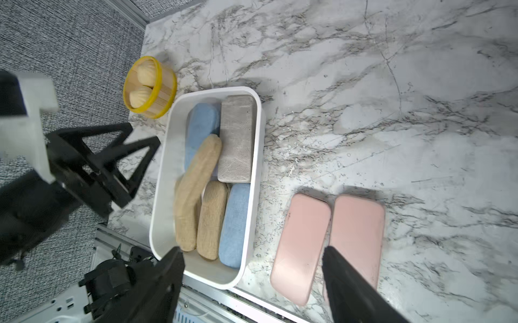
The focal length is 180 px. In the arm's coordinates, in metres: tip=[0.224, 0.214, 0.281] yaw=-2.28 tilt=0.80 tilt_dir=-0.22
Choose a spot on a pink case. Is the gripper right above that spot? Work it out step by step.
Pink case: pixel (301, 243)
Spot straight below the gripper: (316, 220)
Error right in the picture ≈ -0.027 m
Error up in the picture ≈ -0.036 m
Picture right, in the arm's axes = (cos(yaw), sin(yaw)) = (cos(-2.28), sin(-2.28)) = (-0.651, -0.759)
Picture up, in the arm's axes = (-sin(yaw), cos(yaw)) = (0.759, -0.651)
Move = error right × picture right + error up × picture up = -0.027 × (-0.651, -0.759) + (-0.036) × (0.759, -0.651) = (-0.010, 0.044) m
Target = tip + move = (0.224, 0.214) + (-0.010, 0.044) = (0.214, 0.258) m
Length of the move = √((-0.010)² + 0.044²) = 0.045 m
Lined up (within 0.02 m)? 0.045 ≥ 0.02, so no
